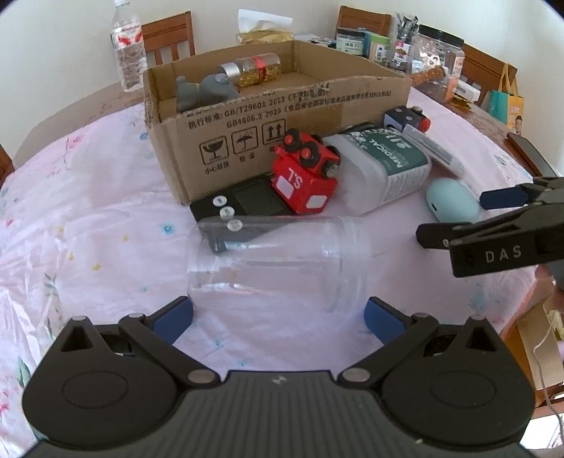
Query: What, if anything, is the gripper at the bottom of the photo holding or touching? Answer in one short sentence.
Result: It has a pale, shiny, rounded object between its fingertips.
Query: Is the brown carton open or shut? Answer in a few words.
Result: It is open.
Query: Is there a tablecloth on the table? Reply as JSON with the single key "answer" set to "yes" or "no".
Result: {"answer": "yes"}
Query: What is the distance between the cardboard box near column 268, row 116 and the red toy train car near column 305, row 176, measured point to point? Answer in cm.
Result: roughly 5.3 cm
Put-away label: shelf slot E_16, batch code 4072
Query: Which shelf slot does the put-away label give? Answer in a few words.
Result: Shelf slot E_16
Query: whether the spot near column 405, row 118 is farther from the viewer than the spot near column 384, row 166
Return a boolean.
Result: true
